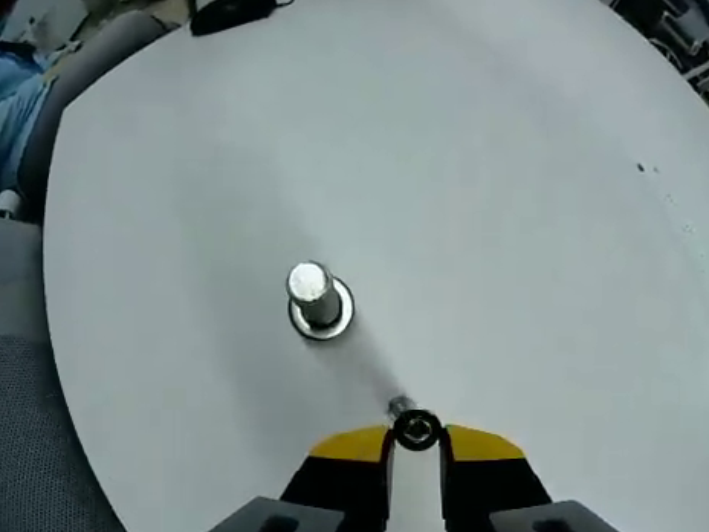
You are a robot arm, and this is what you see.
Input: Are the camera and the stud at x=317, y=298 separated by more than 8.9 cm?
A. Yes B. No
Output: A.
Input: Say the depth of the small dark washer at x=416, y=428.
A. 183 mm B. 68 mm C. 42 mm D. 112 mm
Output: D.
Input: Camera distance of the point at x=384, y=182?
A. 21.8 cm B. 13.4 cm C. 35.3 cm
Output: A.
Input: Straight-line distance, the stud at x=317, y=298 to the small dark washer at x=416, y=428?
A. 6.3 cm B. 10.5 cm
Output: A.
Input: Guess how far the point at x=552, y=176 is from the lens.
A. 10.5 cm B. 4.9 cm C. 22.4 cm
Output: C.
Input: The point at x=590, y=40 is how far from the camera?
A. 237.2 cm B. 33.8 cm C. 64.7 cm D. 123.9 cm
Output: B.
